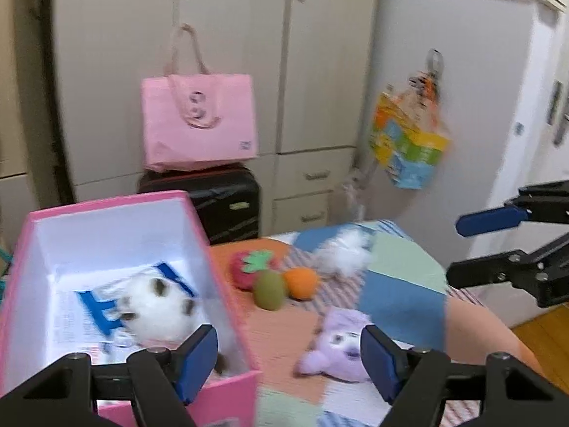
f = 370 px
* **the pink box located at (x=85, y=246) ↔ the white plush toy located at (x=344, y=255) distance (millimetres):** 344
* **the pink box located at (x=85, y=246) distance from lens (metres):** 0.43
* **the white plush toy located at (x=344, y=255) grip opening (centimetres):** 6
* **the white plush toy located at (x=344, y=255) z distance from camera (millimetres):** 483
